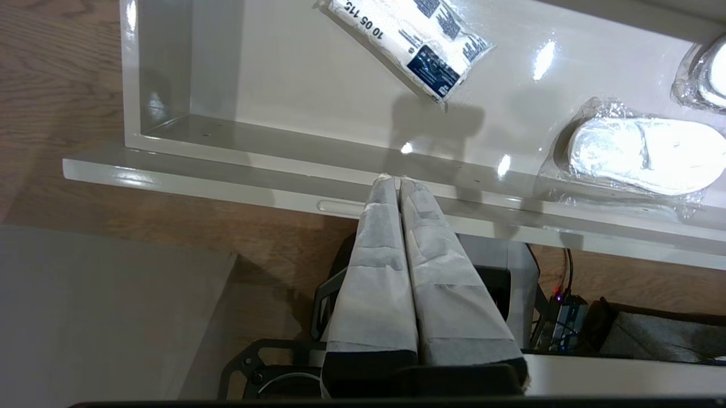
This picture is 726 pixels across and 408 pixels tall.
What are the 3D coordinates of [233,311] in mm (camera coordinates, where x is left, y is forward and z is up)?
(338, 977, -269)

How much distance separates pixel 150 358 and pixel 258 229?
41.0 cm

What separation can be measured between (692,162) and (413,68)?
0.474m

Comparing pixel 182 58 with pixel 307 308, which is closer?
pixel 182 58

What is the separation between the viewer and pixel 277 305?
3.516 feet

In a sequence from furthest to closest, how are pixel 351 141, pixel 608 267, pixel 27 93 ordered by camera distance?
pixel 608 267, pixel 27 93, pixel 351 141

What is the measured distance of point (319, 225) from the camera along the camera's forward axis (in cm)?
100.5

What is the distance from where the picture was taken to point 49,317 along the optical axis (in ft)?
2.273

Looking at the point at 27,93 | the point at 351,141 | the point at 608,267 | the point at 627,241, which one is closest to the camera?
the point at 627,241

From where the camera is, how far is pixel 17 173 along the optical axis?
90.8cm

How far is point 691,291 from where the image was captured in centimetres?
124.6

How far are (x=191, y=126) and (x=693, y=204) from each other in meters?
0.796

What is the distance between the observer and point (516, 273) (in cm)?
83.1

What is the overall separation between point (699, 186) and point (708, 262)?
0.229 meters

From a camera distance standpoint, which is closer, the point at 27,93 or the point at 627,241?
the point at 627,241

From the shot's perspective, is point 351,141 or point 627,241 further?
point 351,141

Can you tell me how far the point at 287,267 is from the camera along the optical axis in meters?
1.036

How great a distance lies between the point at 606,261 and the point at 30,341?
1.437 metres

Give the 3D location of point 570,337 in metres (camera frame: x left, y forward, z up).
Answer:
(-0.671, 1.180, -0.409)

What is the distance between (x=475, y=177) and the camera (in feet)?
1.635

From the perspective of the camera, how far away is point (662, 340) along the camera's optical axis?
98.5 cm

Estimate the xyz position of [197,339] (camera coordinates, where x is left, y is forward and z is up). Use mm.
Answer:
(319, 716, -250)

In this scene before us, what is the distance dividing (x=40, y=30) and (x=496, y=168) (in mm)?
1000
